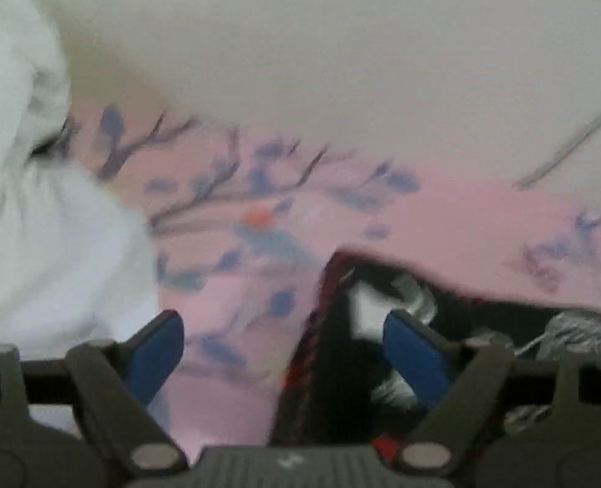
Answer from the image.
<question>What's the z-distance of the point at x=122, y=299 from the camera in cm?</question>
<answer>20.6</answer>
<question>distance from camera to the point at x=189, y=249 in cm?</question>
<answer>27.2</answer>
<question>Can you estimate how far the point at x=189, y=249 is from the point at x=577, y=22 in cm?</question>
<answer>40.2</answer>
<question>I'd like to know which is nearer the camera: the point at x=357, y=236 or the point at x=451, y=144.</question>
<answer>point at x=357, y=236</answer>
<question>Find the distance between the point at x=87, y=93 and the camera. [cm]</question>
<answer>37.3</answer>
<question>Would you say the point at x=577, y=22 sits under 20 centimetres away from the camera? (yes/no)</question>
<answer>No.</answer>
